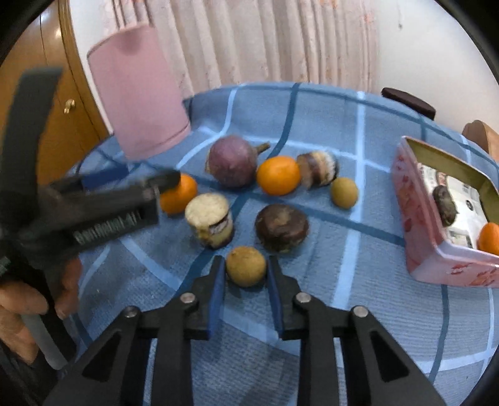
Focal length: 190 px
Taking the top-left corner as the origin, which would have the maximum y pixel coordinate, the orange @ (278, 175) or the tan round fruit @ (246, 265)? the tan round fruit
In 'the orange @ (278, 175) is ___ the camera than the tan round fruit @ (246, 265)', which phrase, closer to or farther from, would make the sentence wrong? closer to
